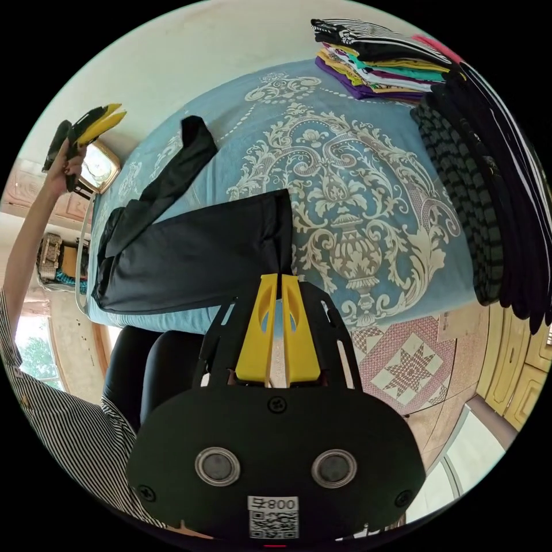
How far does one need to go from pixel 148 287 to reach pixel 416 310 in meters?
0.40

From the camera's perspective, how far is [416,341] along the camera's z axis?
0.45m

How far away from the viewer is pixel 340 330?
77 mm

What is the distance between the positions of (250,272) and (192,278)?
0.09m

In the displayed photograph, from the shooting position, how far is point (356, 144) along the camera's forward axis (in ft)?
0.50

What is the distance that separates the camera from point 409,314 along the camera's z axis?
0.14m

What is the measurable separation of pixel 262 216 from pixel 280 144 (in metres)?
0.13

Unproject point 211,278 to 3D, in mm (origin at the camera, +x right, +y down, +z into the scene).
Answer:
(-86, -5, 197)

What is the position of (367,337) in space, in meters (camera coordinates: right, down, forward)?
(0.321, 0.202, 0.510)

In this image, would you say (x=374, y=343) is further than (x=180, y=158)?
Yes

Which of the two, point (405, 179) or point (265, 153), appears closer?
point (405, 179)

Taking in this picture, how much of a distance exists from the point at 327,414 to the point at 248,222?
195 millimetres

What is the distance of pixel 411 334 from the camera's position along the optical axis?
1.511ft

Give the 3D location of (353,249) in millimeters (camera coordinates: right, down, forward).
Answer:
(77, -33, 153)

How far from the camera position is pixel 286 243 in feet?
0.56

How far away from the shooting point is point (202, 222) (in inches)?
8.24

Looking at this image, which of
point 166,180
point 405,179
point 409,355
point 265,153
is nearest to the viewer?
point 405,179

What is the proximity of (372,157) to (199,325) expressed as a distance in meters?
0.32

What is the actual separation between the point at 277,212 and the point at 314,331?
0.15m

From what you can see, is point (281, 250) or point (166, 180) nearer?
point (281, 250)

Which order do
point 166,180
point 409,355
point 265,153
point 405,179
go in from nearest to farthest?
1. point 405,179
2. point 265,153
3. point 166,180
4. point 409,355

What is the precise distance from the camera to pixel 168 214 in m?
0.25

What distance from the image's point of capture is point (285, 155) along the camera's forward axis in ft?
0.61
